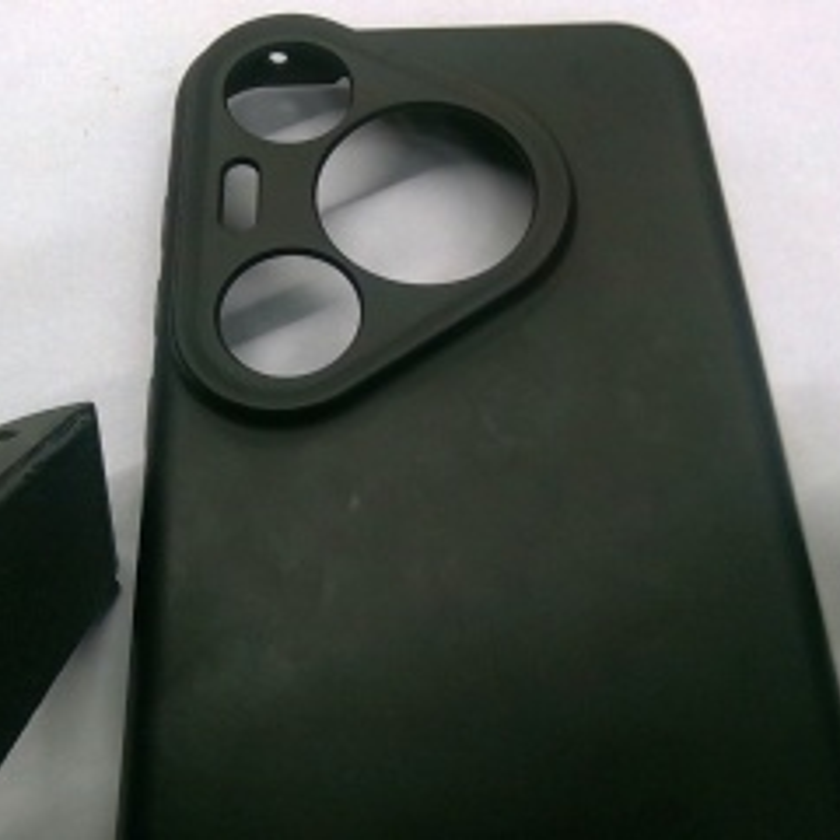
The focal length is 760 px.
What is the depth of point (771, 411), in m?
0.09
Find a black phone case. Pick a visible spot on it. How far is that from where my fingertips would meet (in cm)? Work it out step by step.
Where the fingertips would meet: at (470, 433), depth ≈ 11.2 cm
Black phone case: at (481, 631), depth ≈ 8.3 cm
Forward = object depth − fingertip depth = 8.3 − 11.2 = -2.9 cm
Right of the fingertips ≈ -0.1 cm
Down from the fingertips ≈ 2.1 cm
Straight-line distance = √(forward² + right² + down²) = √((-2.9)² + (-0.1)² + 2.1²) = 3.6 cm
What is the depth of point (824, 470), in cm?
10.0
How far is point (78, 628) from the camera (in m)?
0.08
